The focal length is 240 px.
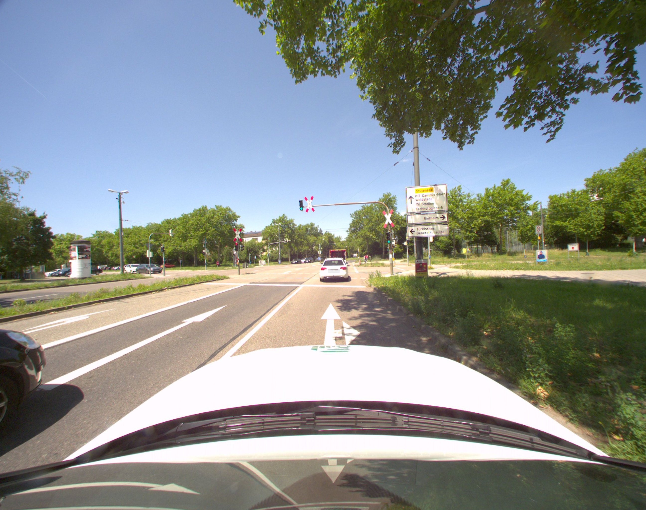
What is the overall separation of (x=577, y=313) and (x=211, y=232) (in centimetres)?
6368

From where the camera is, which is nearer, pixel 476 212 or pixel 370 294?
pixel 370 294

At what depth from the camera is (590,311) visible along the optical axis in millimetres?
4993

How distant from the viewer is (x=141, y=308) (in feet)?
25.5

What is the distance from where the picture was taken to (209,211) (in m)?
60.6

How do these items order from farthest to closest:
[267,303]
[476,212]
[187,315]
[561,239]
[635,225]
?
1. [561,239]
2. [476,212]
3. [635,225]
4. [267,303]
5. [187,315]

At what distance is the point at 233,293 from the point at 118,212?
30577 mm

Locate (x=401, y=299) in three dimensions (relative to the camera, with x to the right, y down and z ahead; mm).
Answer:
(2282, 1408, 7462)

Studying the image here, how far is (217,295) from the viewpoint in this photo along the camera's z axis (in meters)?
10.0

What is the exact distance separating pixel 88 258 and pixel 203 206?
129 feet

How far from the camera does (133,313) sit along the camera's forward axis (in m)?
7.10

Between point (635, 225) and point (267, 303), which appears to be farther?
point (635, 225)

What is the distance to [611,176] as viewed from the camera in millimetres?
40661

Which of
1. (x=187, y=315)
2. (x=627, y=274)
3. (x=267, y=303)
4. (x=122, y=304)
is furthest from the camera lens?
(x=627, y=274)

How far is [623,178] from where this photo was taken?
36.8 m

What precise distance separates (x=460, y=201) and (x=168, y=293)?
4783 cm

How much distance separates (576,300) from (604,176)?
5541 cm

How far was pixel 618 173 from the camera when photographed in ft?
133

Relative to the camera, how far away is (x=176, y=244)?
225ft

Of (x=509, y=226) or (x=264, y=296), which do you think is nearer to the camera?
(x=264, y=296)

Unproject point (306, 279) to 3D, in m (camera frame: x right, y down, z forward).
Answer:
(-1.47, 1.73, 16.70)

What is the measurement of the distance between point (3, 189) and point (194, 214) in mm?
37523

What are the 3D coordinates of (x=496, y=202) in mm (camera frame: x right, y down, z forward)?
(31385, -9427, 45007)
